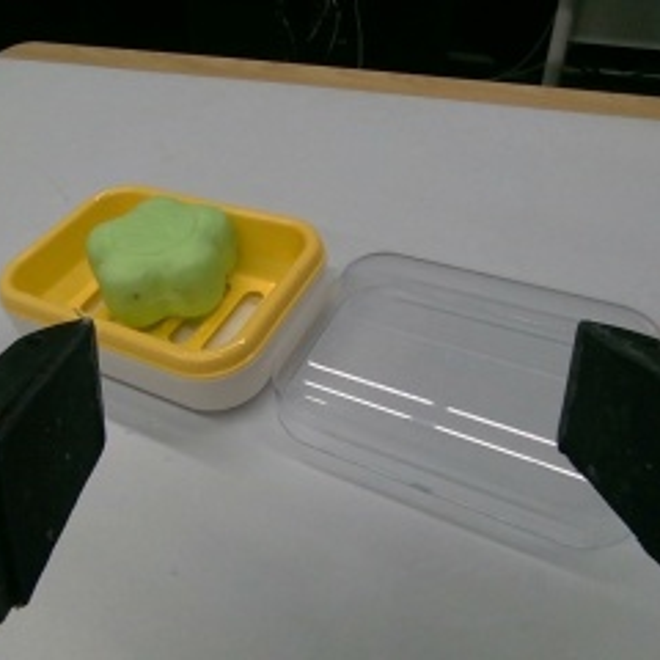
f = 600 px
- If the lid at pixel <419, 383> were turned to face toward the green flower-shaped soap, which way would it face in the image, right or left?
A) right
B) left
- B
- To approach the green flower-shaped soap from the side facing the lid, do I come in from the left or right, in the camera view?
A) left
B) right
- B
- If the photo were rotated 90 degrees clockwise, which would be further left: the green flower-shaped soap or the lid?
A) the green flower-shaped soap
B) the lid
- B
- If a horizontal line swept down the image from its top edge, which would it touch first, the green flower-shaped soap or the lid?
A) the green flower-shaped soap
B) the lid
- A
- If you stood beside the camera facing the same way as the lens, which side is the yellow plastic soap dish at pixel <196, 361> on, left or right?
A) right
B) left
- B
